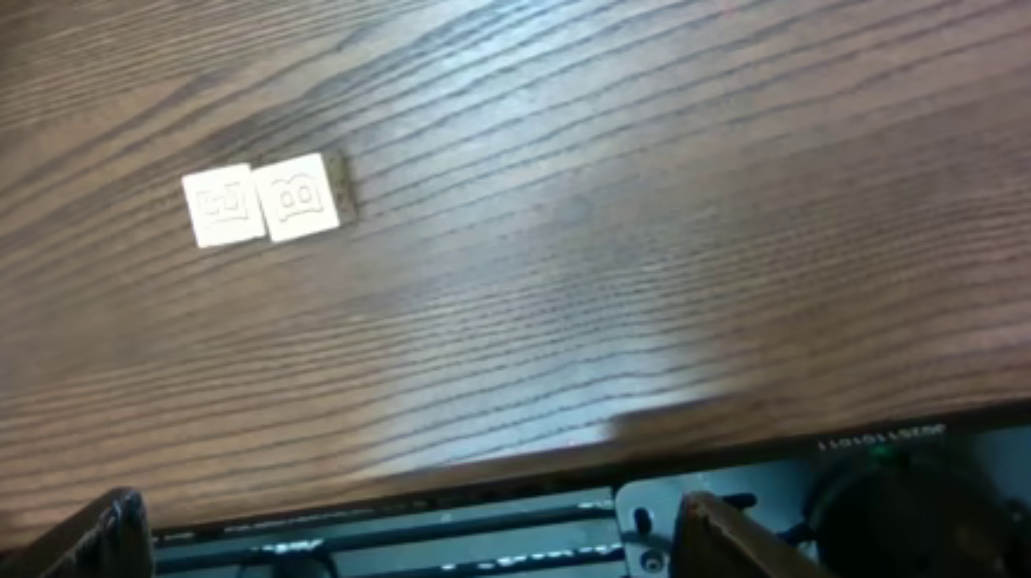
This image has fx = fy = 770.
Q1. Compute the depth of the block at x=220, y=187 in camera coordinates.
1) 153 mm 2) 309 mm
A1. 2) 309 mm

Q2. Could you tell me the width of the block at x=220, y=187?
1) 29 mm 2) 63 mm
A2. 1) 29 mm

